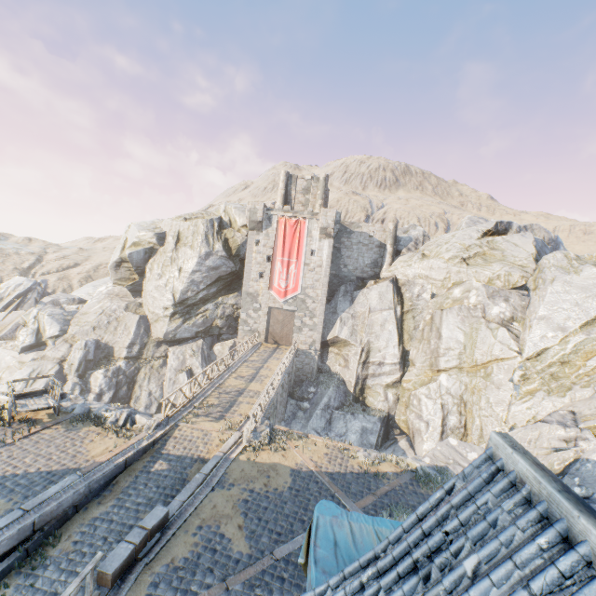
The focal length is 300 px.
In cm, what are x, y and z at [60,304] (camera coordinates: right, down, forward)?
(-2952, 87, 3697)

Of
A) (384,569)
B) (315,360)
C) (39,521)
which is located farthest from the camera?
(315,360)

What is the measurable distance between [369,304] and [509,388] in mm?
14554

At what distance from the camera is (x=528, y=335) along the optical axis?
19.5m

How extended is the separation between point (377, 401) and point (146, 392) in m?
23.1

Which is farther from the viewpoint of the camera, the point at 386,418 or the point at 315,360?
the point at 315,360

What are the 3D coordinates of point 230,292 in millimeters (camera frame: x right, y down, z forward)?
(-7767, -589, 34281)

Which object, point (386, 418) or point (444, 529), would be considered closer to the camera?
point (444, 529)

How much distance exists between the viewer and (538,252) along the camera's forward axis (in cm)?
2742

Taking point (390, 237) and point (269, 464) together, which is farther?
point (390, 237)

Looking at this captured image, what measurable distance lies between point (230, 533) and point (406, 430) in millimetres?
19574

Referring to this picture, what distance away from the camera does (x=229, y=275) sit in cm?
3375

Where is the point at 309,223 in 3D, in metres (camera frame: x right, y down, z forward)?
(1.21, -7.77, 30.91)

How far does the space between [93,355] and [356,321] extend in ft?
90.6

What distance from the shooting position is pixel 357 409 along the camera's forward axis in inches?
1056

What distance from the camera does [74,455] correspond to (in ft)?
37.3

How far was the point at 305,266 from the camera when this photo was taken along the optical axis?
3123 centimetres

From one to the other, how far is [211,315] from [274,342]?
7700mm

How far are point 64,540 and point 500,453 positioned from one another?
487 inches

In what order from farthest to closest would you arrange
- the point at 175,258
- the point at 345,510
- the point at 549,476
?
1. the point at 175,258
2. the point at 345,510
3. the point at 549,476

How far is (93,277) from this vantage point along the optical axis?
53531 millimetres

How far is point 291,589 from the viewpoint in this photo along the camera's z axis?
295 inches

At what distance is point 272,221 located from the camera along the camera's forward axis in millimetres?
31344
